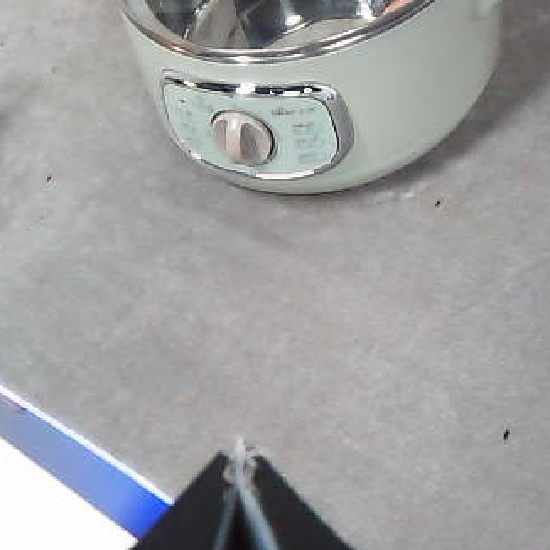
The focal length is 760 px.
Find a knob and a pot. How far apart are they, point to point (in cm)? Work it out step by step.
Knob: pixel (242, 135), depth ≈ 44.2 cm
Pot: pixel (312, 51), depth ≈ 40.4 cm
Difference across the image ≈ 5.2 cm
Depth difference = 44.2 − 40.4 = 3.8 cm
Straight-line distance = √(difference across the image² + depth difference²) = √(5.2² + 3.8²) = 6.4 cm
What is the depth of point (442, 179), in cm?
50.5
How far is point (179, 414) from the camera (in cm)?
46.8
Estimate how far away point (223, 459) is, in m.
0.130
